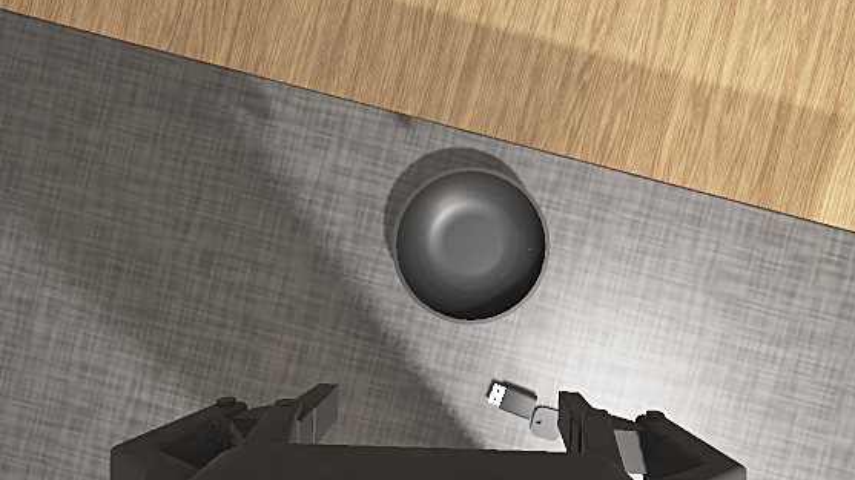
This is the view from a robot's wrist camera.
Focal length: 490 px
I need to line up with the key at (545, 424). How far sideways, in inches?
2.2 inches right.
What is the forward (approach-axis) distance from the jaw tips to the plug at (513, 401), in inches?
8.1 inches.
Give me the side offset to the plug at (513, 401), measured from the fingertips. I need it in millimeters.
31 millimeters right.
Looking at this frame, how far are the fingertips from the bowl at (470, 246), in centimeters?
21.5 centimeters.
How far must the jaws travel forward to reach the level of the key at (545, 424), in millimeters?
211 millimeters.
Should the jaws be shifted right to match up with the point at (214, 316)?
Nope.
